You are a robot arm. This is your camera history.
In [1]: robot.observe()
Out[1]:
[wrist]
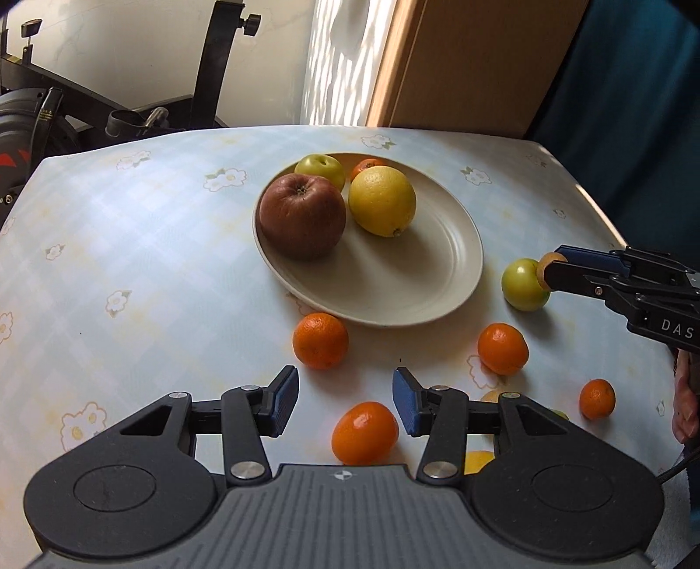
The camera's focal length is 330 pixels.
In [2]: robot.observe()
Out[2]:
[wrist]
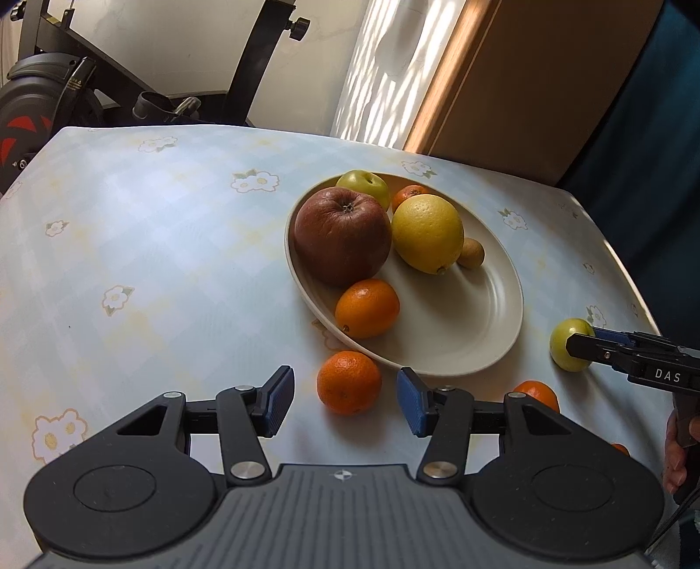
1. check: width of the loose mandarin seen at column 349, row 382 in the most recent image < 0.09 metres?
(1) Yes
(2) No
1
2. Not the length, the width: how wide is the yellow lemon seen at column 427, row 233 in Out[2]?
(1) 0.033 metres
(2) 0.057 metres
2
